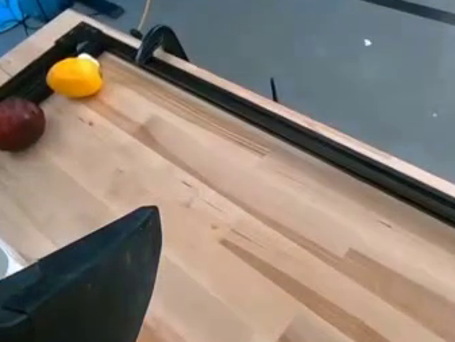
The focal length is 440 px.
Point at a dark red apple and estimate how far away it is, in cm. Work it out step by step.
Location: (12, 127)
Edges: (2, 148), (27, 100)
Apparent size = √((27 − 2)² + (148 − 100)²) = 54 px
True size ≈ 7.2 cm
Depth = focal length × true size ÷ apparent size = 440 × 7.2 ÷ 54 = 58.7 cm
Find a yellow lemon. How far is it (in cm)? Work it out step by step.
Location: (73, 80)
Edges: (48, 85), (101, 71)
Apparent size = √((101 − 48)² + (85 − 71)²) = 55 px
True size ≈ 7.5 cm
Depth = focal length × true size ÷ apparent size = 440 × 7.5 ÷ 55 = 60.0 cm
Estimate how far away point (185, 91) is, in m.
0.615
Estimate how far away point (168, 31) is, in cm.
66.6
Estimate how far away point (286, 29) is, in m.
2.052
